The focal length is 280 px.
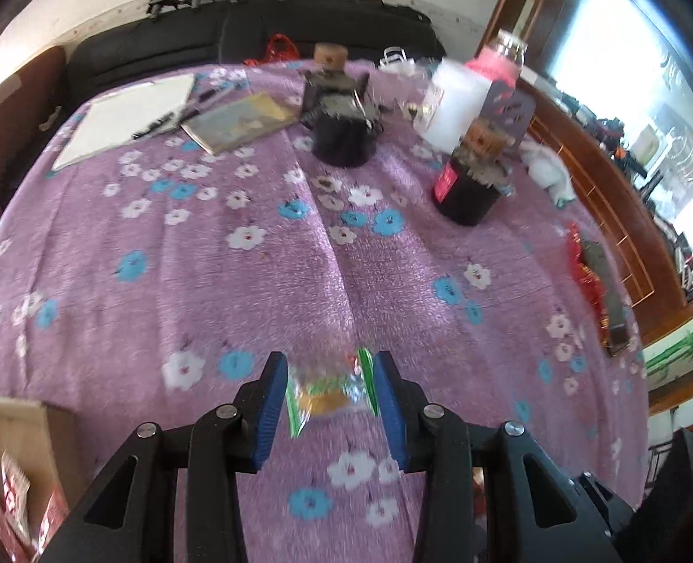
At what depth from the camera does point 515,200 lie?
0.285m

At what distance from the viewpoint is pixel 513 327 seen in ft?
0.652

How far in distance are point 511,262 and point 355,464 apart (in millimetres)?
218

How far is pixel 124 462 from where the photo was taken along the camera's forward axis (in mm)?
43

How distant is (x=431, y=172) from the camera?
0.872 ft

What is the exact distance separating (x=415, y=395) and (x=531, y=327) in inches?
7.19

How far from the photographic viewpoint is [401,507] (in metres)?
0.122

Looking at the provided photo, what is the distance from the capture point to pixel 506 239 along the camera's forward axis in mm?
244

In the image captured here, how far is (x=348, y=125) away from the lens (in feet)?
0.685

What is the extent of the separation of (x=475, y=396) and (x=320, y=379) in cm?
10.8

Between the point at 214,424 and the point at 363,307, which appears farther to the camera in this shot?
the point at 363,307

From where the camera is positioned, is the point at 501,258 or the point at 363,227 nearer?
the point at 363,227

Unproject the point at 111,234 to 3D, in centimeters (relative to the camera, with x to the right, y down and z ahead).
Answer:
(-18.6, -3.9, 15.9)

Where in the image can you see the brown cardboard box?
[38,424]

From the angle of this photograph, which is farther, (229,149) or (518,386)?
(229,149)

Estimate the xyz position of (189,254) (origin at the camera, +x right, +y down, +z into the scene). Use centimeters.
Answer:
(-10.7, -1.9, 16.7)

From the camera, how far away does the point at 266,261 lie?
6.98 inches

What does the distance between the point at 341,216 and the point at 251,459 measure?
7.08 inches
